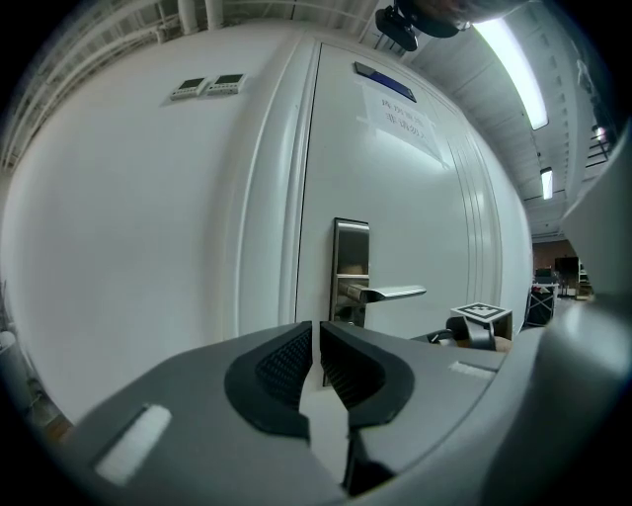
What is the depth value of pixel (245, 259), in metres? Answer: 0.205
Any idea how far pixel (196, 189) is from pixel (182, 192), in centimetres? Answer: 2.7
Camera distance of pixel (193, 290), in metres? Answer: 0.191
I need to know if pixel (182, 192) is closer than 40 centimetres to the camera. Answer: Yes
